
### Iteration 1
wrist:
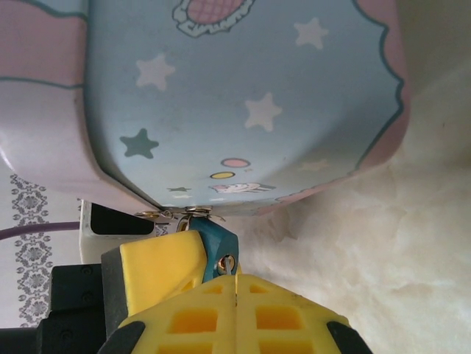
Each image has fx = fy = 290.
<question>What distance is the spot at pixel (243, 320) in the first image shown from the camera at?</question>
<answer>65 millimeters</answer>

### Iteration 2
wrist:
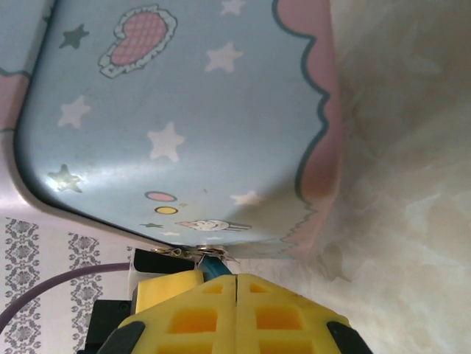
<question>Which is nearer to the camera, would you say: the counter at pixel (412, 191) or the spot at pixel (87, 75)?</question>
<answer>The spot at pixel (87, 75)</answer>
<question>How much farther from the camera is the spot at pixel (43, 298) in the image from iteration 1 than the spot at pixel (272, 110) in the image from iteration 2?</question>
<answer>594 millimeters</answer>
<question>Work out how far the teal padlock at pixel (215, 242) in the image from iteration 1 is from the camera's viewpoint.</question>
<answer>116 millimeters</answer>
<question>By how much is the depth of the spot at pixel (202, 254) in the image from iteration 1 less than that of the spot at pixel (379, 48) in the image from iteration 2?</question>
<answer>25 millimeters</answer>
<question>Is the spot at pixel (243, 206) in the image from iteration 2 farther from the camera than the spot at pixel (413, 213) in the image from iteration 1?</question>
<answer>No</answer>
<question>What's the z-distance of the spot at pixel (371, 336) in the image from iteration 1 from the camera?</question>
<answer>146 millimeters</answer>
